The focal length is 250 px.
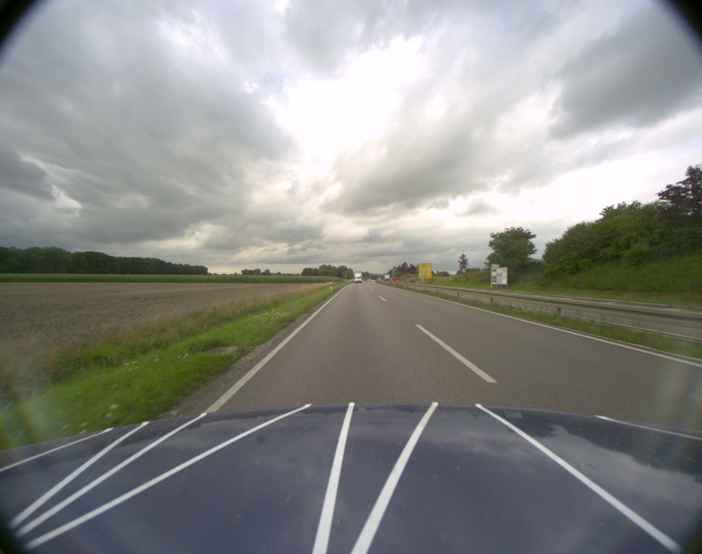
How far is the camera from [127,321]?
839 cm

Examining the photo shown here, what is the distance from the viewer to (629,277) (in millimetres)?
22502

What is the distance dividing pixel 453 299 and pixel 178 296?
19.9 metres

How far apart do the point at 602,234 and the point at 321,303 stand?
108 ft

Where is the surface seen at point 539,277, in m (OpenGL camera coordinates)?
(26.78, 0.38, -35.25)

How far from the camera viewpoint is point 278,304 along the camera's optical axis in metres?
16.7

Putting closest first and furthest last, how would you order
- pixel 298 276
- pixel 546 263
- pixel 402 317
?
pixel 402 317 → pixel 546 263 → pixel 298 276

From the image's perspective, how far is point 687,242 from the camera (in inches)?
831

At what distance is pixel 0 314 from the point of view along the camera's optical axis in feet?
34.0

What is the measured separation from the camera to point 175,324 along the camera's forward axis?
8237mm

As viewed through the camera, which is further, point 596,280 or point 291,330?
point 596,280

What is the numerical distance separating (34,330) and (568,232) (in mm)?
42418

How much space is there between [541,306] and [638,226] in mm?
27870

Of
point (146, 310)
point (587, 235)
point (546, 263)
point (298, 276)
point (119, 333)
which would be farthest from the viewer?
point (298, 276)

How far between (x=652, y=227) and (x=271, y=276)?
229ft

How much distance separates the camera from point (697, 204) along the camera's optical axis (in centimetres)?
2127

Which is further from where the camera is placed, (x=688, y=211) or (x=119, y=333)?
(x=688, y=211)

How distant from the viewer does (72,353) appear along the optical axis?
5.34 metres

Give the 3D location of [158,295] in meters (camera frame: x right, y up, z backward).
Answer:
(-15.24, -1.24, -19.32)

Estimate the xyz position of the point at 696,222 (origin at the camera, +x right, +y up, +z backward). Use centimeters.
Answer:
(2970, 493, -2128)

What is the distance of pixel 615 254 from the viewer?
1041 inches

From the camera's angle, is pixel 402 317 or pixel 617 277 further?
pixel 617 277

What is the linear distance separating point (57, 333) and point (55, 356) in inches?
93.3
